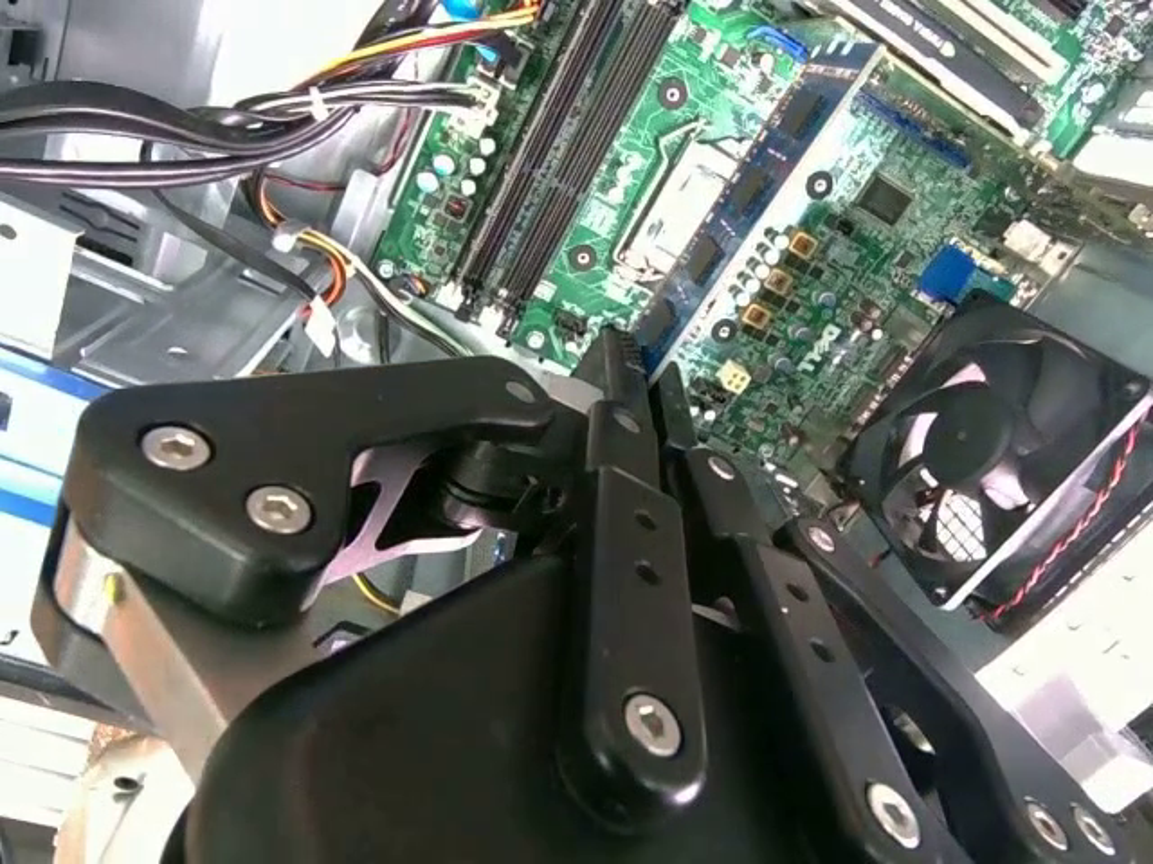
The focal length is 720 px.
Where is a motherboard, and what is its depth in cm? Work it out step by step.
Position in the image: (566, 193)
Edge pixels: (379, 248), (1069, 248)
Span in the image = 1069 - 379 = 690 px
Actual span ≈ 28.6 cm
Distance from the camera = focal length · actual span / span in the image = 720 · 28.6 / 690 = 29.8 cm
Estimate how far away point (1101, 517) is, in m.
0.21
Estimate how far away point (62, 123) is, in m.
0.18
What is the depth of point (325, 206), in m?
0.31
